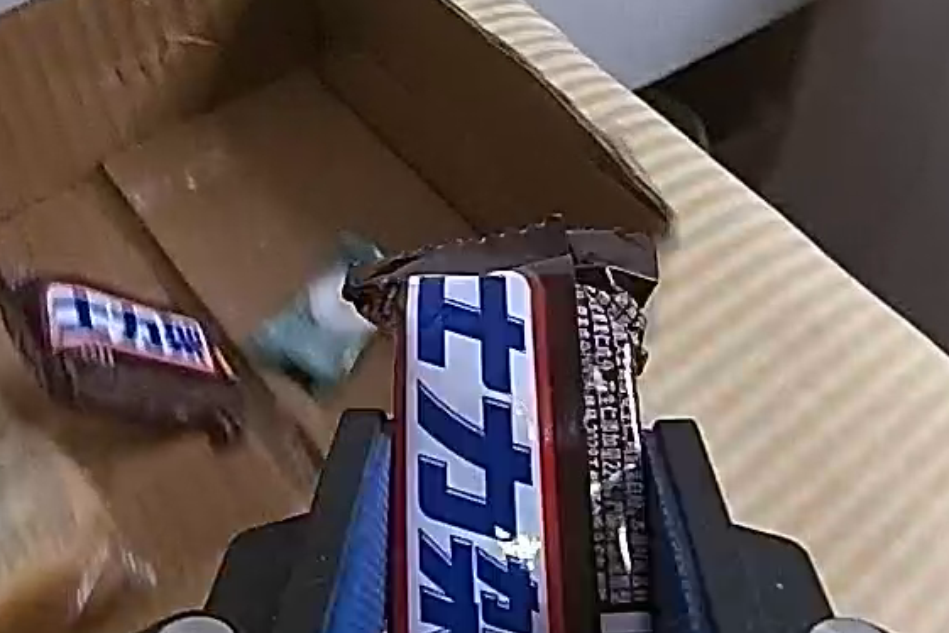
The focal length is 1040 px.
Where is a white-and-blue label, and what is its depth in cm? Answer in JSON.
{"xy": [476, 576], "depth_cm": 10.1}
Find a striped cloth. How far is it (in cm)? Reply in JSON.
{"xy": [936, 515], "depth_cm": 24.1}
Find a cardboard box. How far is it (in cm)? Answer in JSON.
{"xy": [175, 126], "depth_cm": 31.8}
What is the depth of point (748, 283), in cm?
29.3
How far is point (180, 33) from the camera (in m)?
0.305
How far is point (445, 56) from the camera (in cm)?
28.4
